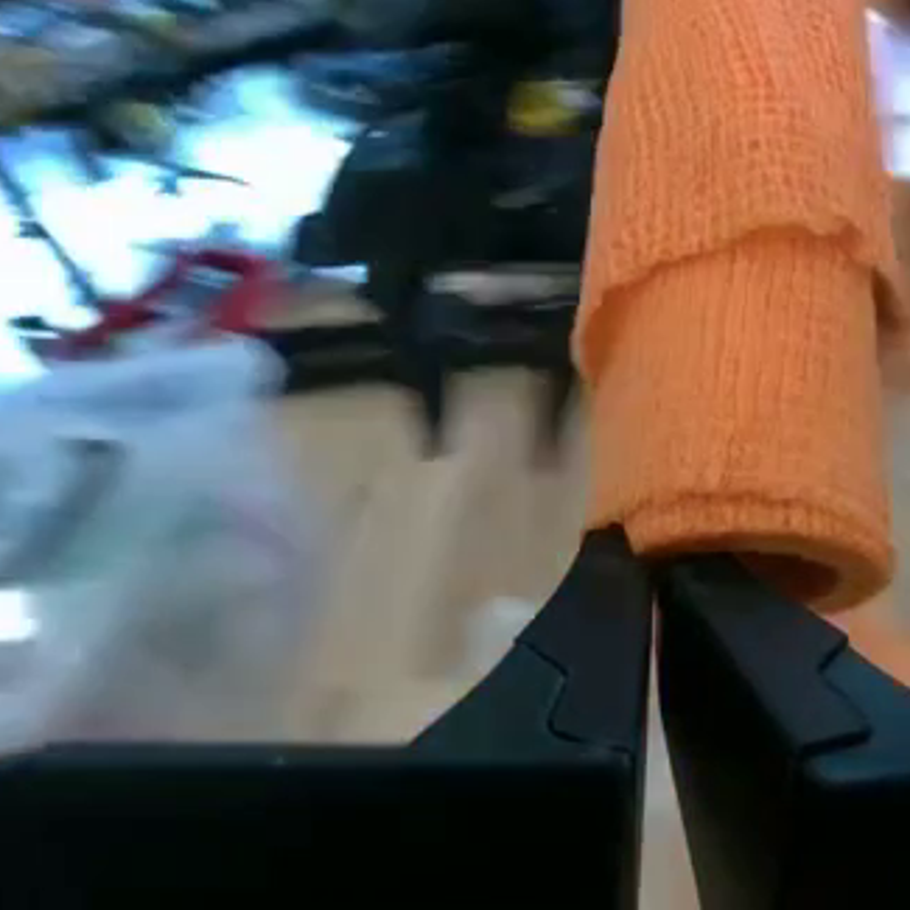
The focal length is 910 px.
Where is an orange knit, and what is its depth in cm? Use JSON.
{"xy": [737, 303], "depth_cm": 10.7}
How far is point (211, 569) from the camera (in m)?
0.504
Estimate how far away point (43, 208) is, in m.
3.011
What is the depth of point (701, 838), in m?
0.081
